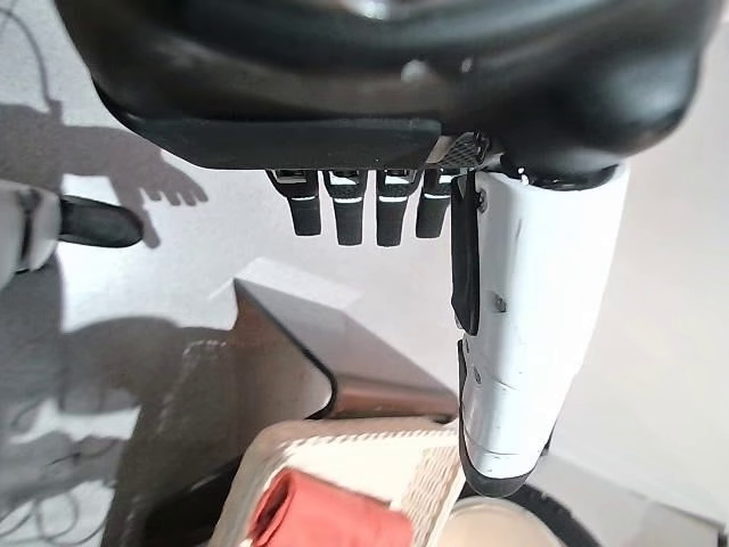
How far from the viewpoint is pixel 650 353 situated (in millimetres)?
1596

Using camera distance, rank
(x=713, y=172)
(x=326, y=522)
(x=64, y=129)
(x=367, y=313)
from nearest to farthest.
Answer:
1. (x=326, y=522)
2. (x=64, y=129)
3. (x=367, y=313)
4. (x=713, y=172)

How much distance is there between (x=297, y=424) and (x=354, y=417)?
0.244ft

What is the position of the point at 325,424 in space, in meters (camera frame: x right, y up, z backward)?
(-0.045, -0.146, -0.347)

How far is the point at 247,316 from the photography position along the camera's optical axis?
0.653 meters

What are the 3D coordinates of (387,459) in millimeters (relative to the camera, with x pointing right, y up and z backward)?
(16, -210, -406)

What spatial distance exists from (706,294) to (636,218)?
40.6 centimetres

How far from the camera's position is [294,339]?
1.490ft

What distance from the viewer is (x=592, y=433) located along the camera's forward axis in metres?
1.706

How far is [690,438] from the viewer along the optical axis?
1548mm

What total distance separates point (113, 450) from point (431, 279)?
747mm

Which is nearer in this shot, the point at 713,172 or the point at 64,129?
the point at 64,129

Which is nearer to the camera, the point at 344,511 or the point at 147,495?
the point at 344,511

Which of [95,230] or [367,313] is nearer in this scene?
[95,230]

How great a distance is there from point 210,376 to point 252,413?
11.5cm

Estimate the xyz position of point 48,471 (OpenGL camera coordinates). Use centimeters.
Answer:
(-42.8, -26.5, -48.3)

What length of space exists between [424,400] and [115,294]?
45.2 centimetres

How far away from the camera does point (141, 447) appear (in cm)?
55.7

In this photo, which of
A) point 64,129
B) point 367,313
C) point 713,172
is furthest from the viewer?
point 713,172

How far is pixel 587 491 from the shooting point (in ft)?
5.027

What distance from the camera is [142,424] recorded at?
55.5 cm

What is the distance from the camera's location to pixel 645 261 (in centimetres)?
160.3

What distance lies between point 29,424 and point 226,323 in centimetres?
26.8
